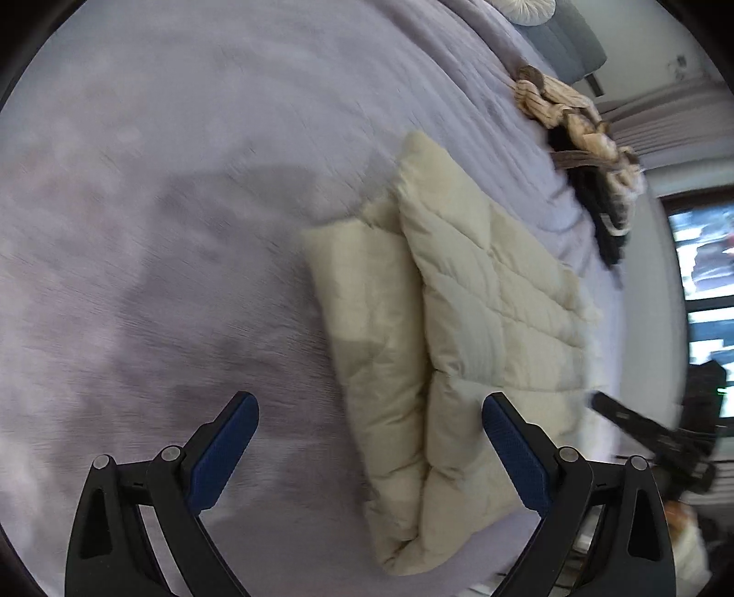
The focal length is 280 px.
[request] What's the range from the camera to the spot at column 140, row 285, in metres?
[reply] It's roughly 0.105 m from the lens.
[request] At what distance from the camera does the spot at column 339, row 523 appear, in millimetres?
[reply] Estimated at 141 mm.
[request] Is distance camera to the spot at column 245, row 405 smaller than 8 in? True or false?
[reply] true
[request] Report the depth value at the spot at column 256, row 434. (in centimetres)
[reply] Depth: 12.9 cm.
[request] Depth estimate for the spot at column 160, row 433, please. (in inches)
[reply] Approximately 3.9 in.
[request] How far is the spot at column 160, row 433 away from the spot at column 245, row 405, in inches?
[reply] Straight line: 2.1 in.
